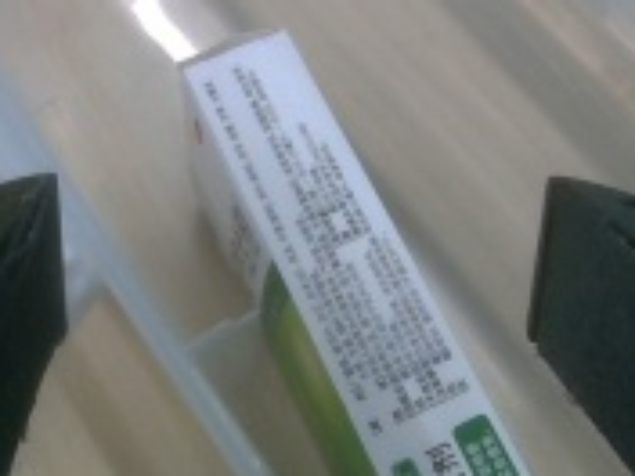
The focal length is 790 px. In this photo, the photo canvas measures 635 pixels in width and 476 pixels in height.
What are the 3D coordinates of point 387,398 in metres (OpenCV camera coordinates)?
(0.013, 0.030, 0.156)

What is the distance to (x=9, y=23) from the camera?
0.279 m

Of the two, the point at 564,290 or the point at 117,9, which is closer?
the point at 564,290

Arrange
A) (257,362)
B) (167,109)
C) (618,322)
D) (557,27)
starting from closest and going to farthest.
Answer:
(618,322) → (257,362) → (167,109) → (557,27)

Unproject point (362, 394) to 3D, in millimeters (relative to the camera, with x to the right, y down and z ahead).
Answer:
(8, 30, 156)

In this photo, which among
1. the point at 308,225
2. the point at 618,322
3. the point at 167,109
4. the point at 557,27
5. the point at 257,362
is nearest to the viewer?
the point at 618,322

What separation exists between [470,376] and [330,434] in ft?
0.100

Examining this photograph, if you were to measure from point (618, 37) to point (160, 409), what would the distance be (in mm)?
213

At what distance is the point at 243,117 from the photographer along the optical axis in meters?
0.170

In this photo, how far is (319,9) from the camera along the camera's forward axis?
0.959 feet

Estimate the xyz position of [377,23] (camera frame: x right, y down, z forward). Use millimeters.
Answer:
(22, -81, 293)

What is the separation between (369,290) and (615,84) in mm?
178

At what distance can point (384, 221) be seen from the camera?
0.548 feet

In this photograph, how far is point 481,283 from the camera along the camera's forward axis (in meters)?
0.268

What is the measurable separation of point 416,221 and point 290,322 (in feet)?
0.374

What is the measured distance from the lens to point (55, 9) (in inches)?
11.11

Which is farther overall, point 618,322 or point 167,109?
point 167,109

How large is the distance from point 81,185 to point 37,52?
0.057 meters

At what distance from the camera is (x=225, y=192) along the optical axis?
0.183m

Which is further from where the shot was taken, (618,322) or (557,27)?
(557,27)

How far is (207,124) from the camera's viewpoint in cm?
17.0

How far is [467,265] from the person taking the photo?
0.269m

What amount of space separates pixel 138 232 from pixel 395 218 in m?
0.087
